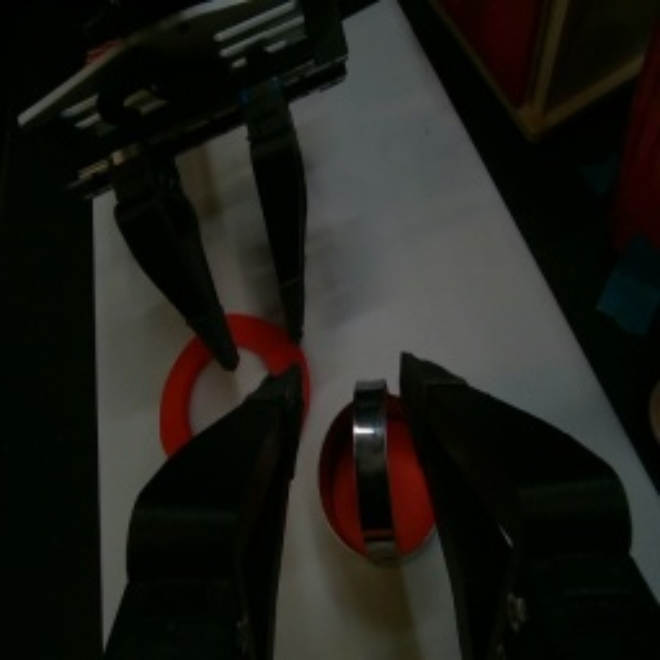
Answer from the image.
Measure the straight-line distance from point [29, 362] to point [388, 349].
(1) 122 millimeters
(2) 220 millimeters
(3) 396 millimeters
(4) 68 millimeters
(2)
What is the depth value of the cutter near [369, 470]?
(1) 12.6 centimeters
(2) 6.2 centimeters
(1)
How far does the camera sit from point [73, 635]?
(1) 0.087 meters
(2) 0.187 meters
(2)
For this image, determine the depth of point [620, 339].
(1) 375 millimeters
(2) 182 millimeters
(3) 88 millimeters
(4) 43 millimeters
(2)
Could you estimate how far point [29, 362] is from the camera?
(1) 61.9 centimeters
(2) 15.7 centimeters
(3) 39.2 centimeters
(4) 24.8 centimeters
(4)
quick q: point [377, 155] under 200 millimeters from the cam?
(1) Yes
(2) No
(2)
